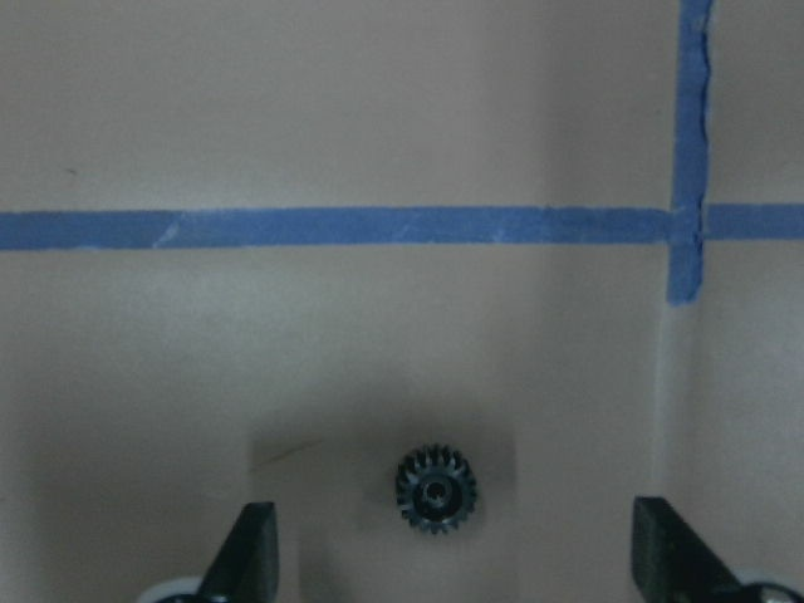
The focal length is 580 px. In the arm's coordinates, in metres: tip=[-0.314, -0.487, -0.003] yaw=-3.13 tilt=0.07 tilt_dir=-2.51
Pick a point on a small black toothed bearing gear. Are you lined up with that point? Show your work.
Small black toothed bearing gear: pixel (436, 486)
Going straight down, the gripper lands at: (450, 512)
Offset right in the picture ~ -0.004 m
Offset up in the picture ~ 0.007 m
Picture right, in the arm's axes = (cos(yaw), sin(yaw)) = (cos(-3.13), sin(-3.13)) = (-1.000, -0.012)
Picture up, in the arm's axes = (-sin(yaw), cos(yaw)) = (0.012, -1.000)
Move = offset right * picture right + offset up * picture up = -0.004 * (-1.000, -0.012) + 0.007 * (0.012, -1.000) = (0.004, -0.007) m
Target = tip + move = (-0.314, -0.487) + (0.004, -0.007) = (-0.310, -0.494) m
Length of the move = sqrt(0.004**2 + (-0.007)**2) = 0.008 m
Lined up (within 0.02 m)? 0.008 < 0.02, so yes
